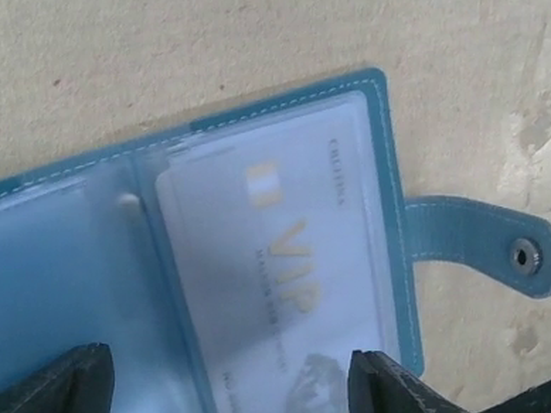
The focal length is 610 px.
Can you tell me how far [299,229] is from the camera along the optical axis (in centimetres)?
16.3

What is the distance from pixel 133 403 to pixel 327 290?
0.200ft

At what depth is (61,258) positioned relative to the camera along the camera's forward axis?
0.14 meters

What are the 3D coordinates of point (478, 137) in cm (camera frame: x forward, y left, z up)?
(20.0, -6.5, 2.2)

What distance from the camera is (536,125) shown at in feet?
0.69

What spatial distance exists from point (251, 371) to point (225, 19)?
0.305 feet

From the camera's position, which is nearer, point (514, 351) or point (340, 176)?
point (340, 176)

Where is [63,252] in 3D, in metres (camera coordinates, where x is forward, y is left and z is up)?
(0.138, 0.049, -0.011)

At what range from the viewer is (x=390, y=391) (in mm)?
108

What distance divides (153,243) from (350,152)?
57 mm

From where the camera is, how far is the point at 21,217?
0.13 meters

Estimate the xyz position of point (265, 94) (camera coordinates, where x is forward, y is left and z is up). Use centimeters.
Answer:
(16.4, 0.3, 2.9)

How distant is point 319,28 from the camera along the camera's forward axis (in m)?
0.17

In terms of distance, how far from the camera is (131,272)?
14.7cm

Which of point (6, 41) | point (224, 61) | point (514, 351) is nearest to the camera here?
point (6, 41)

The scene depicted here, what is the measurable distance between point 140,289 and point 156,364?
0.85 inches

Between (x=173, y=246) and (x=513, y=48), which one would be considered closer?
(x=173, y=246)

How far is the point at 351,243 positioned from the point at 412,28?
2.52 inches

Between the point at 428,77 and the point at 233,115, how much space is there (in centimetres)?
6.5

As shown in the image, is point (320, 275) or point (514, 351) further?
point (514, 351)

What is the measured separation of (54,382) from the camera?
108 mm

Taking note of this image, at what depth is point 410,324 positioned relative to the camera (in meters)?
0.20

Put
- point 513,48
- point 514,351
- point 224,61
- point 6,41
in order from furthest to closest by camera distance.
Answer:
point 514,351 > point 513,48 > point 224,61 > point 6,41
